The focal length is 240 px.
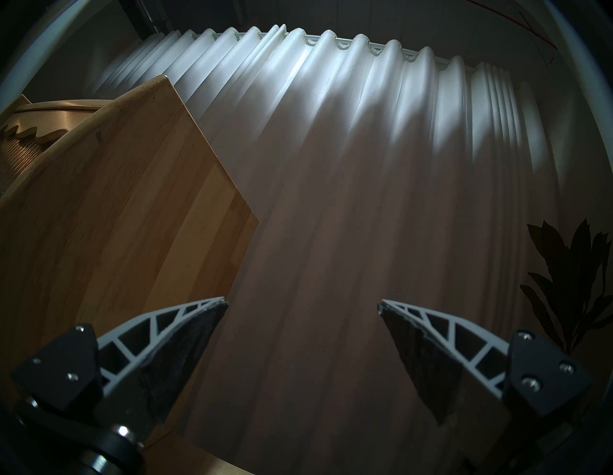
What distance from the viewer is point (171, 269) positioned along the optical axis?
0.23 m

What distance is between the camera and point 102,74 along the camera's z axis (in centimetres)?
172.9

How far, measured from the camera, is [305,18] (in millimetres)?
1663

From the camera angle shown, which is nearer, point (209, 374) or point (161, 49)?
point (209, 374)

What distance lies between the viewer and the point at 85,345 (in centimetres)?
4.9

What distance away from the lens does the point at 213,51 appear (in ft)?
5.08

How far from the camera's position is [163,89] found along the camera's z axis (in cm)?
15.6

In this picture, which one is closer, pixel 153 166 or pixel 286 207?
pixel 153 166

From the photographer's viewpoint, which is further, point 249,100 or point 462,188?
point 249,100

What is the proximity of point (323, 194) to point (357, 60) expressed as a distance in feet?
3.37

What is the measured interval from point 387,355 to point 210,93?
5.497ft

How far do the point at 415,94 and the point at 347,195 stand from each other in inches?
31.82

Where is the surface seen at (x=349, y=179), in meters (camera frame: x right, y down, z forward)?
(0.218, -0.259, 1.074)

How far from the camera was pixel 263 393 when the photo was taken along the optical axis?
78.1 cm

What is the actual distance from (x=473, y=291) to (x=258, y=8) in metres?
2.61

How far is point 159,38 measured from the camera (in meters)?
1.80

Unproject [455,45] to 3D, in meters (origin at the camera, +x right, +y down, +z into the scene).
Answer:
(1.127, -1.407, 1.383)

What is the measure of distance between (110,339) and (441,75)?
1988 mm

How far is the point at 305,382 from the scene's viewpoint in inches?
30.87

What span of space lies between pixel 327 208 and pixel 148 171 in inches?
35.70

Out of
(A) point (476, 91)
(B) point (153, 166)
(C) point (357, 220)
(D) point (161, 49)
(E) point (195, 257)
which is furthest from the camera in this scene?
(D) point (161, 49)

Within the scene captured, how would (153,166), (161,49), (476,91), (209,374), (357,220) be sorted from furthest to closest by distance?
(161,49) > (476,91) > (357,220) > (209,374) > (153,166)

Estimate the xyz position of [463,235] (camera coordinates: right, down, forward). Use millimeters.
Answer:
(682, -1, 931)
